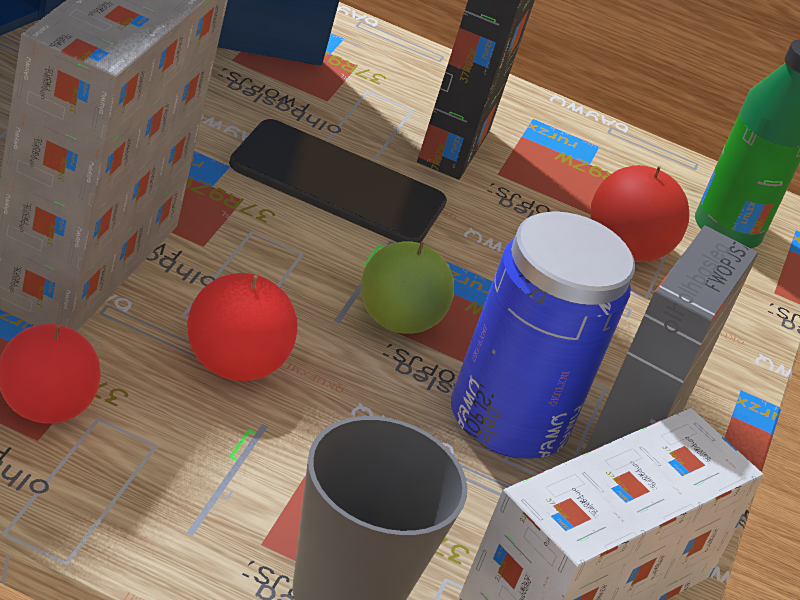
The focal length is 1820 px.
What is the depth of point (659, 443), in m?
1.10
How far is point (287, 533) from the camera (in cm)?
109.6
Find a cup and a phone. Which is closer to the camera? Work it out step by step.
Cup: at (377, 492), depth ≈ 106.6 cm
Phone: at (338, 181), depth ≈ 137.7 cm
Depths: 106.6 < 137.7
Closer: cup
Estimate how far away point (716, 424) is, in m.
1.28
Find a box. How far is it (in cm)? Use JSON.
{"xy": [618, 519], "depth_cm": 103.9}
